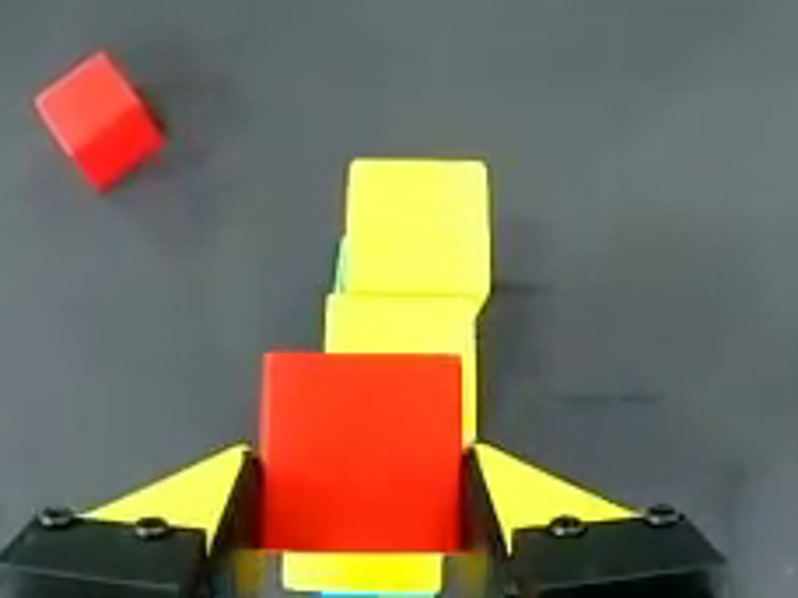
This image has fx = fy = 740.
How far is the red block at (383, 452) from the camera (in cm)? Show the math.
Actual size ~ 3.0 cm
Edges: (260, 452), (460, 452)
Size in the image = 460 - 260 = 200 px
Depth = focal length * actual size / size in the image = 740 * 3.0 / 200 = 11.1 cm
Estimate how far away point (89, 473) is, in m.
0.212
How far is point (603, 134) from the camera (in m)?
0.259
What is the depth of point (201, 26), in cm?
28.0
